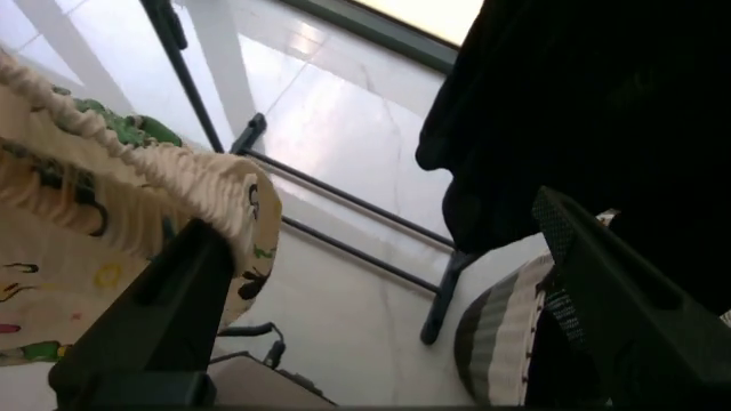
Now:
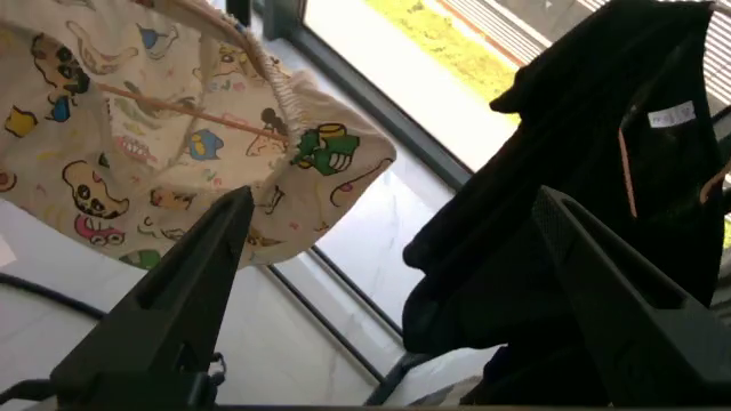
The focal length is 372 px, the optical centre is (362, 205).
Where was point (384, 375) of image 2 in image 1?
[437, 284]
